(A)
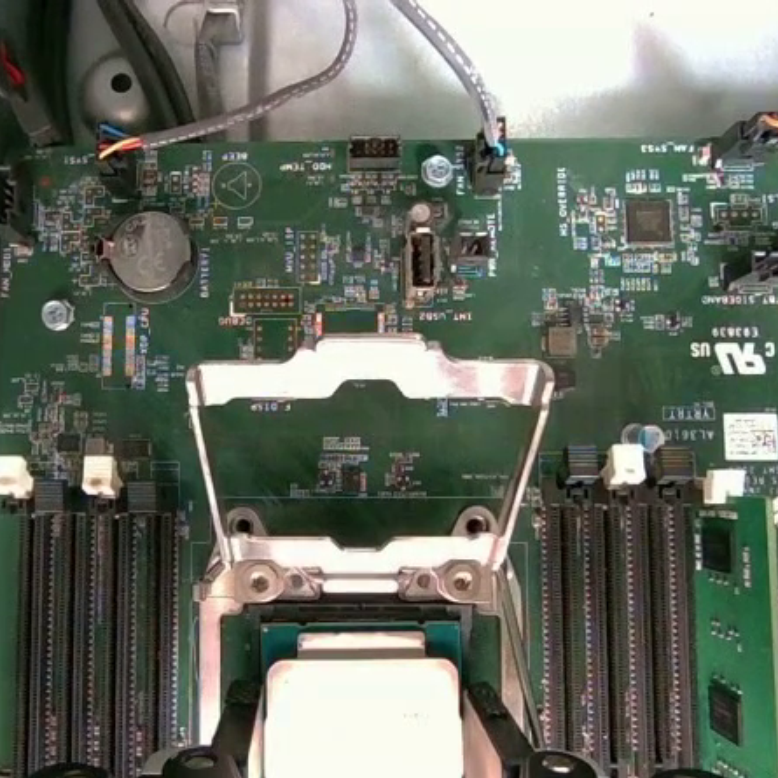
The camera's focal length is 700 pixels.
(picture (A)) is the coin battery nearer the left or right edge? Left
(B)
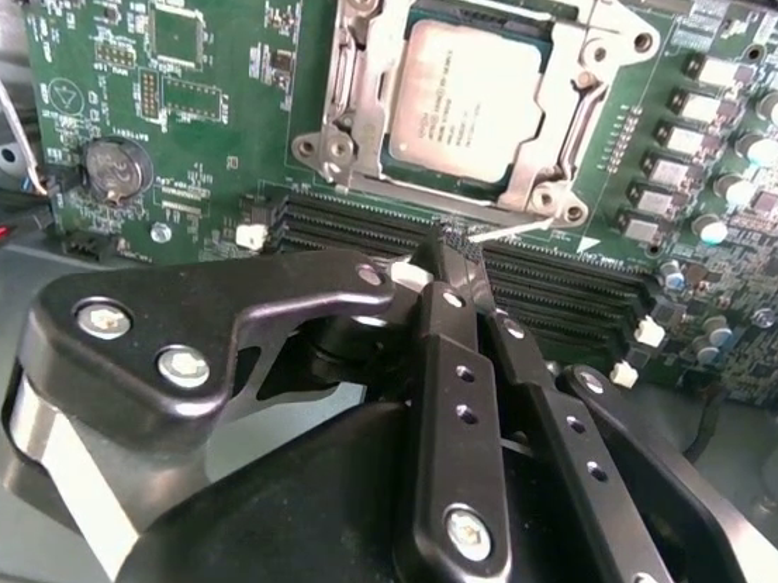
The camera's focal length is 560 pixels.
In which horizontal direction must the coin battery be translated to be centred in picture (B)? Right
